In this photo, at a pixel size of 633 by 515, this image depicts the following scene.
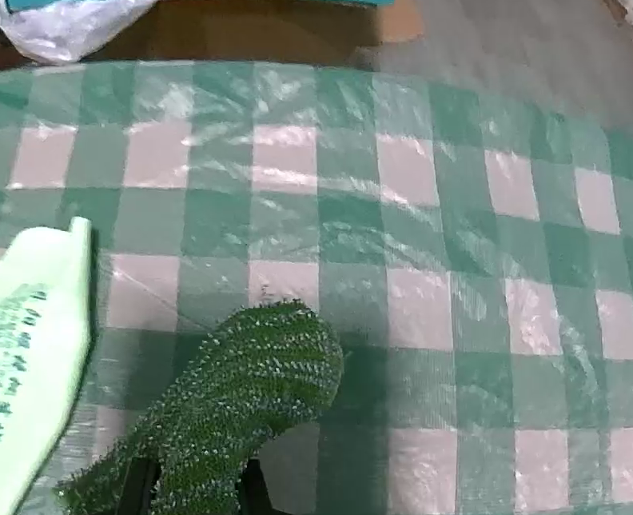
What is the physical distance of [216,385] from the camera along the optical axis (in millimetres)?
112

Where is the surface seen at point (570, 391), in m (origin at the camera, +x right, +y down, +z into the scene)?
(0.124, 0.055, 0.207)

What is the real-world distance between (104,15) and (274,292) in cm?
31.9

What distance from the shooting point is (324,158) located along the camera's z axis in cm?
23.3

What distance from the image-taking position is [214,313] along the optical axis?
198 mm

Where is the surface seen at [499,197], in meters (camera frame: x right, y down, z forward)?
(0.095, -0.034, 0.242)

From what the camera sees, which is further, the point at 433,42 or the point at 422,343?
the point at 433,42

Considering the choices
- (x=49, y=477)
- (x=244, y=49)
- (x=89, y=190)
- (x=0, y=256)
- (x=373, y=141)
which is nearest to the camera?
(x=49, y=477)

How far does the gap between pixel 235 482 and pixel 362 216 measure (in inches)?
5.98

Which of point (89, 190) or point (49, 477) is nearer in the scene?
point (49, 477)

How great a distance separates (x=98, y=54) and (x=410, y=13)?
351 millimetres

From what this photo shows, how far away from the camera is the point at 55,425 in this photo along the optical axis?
0.16 m

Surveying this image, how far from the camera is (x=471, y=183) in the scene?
9.52 inches

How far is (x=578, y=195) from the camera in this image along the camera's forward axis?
0.25 m

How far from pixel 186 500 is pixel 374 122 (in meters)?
0.20

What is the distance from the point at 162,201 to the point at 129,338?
65mm

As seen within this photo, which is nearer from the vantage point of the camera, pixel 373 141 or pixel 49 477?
pixel 49 477

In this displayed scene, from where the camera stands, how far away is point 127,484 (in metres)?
0.09

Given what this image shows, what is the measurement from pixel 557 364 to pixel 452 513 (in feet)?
0.28

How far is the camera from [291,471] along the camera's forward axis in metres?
0.17

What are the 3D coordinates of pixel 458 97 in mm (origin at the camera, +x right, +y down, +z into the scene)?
(80, -87, 252)

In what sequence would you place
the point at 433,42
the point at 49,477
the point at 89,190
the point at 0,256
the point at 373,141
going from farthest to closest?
the point at 433,42
the point at 373,141
the point at 89,190
the point at 0,256
the point at 49,477

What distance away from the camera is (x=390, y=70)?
852 millimetres
